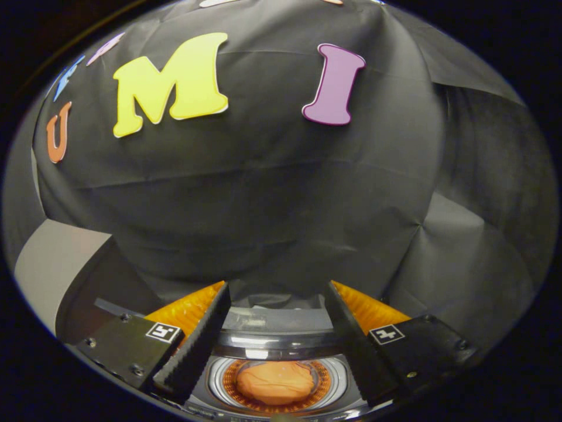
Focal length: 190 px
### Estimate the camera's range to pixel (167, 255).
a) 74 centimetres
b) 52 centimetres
b

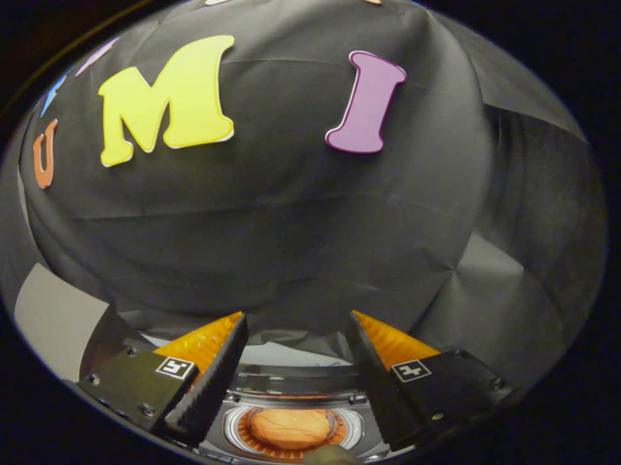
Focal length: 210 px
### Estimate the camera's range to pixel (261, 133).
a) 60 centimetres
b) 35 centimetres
b

